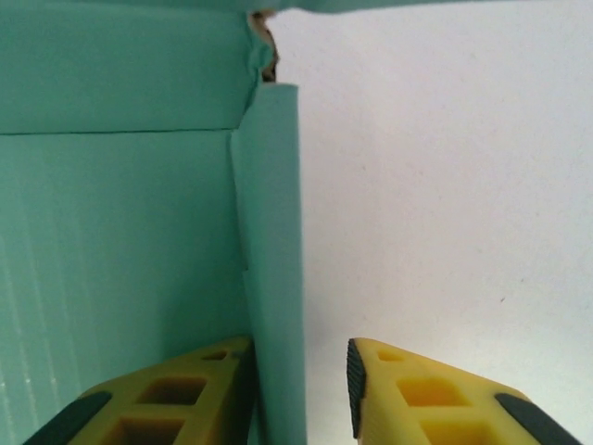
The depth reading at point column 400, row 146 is 100 millimeters.
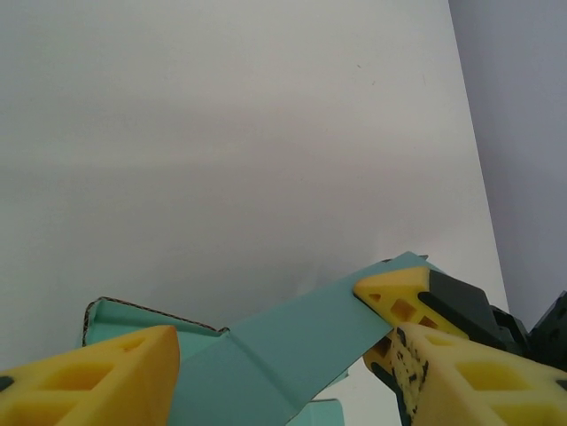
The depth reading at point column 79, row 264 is 184 millimeters.
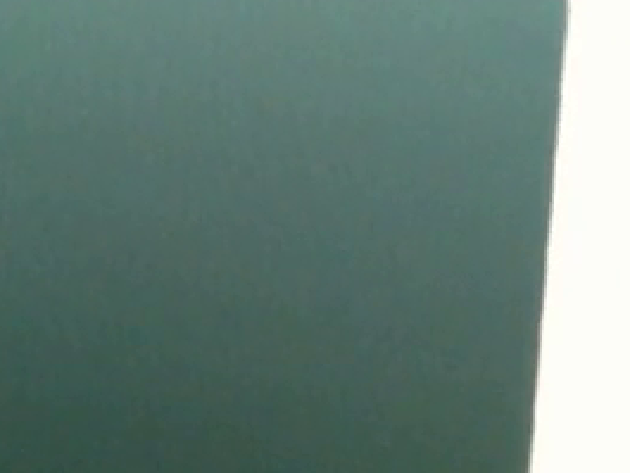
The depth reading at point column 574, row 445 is 224 millimeters.
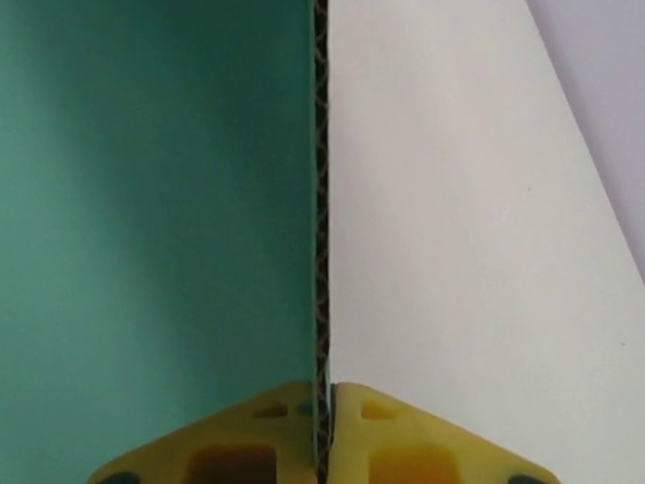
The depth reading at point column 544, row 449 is 335 millimeters.
